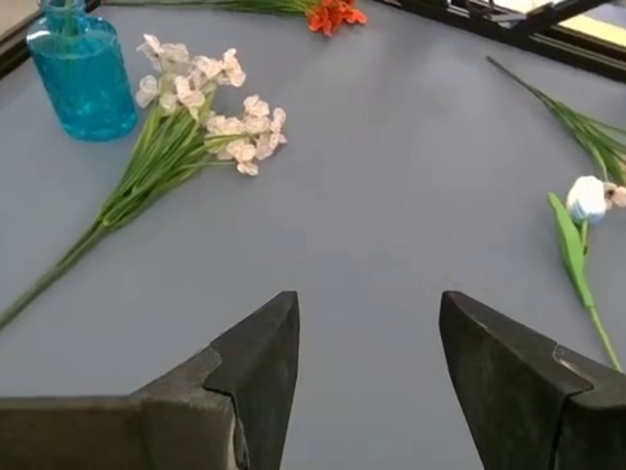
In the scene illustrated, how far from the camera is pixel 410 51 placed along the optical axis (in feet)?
1.816

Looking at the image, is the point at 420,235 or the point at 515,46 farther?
the point at 515,46

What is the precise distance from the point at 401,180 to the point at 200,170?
18.9 centimetres

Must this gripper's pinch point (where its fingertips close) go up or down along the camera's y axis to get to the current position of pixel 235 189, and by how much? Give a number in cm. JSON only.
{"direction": "up", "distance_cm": 6.0}

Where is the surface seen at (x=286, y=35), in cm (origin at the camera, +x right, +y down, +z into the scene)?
(-3.3, -24.8, 52.9)

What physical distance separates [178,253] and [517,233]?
1.002 feet

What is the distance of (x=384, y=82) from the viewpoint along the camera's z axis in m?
0.503

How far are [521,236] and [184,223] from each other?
0.304 metres

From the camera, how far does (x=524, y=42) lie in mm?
601

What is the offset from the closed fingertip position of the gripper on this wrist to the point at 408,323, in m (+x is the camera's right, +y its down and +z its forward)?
(0.059, 0.048, 0.214)

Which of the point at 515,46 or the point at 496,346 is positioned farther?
the point at 515,46

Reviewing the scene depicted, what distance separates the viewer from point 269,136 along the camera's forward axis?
15.77 inches

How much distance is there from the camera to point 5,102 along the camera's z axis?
0.395m

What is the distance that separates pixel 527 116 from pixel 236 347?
1.773ft

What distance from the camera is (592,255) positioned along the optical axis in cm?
39.0

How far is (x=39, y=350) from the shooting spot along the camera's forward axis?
0.275 meters

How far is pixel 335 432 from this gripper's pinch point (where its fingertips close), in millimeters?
194

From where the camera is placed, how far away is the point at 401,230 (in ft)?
1.228

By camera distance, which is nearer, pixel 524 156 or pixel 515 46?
pixel 524 156

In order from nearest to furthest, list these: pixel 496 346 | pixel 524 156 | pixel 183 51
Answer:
pixel 496 346, pixel 183 51, pixel 524 156

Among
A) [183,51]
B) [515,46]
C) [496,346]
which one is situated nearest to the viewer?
[496,346]

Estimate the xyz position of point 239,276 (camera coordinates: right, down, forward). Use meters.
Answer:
(-0.056, 0.031, 0.326)

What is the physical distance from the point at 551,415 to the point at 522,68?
630 mm

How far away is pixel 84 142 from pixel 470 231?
357mm

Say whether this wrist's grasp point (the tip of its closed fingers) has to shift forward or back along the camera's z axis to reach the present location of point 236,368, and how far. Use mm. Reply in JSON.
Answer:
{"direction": "back", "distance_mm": 43}

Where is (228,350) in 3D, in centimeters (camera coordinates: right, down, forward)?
(-1.4, 2.0, 7.3)

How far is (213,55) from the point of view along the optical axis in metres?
0.483
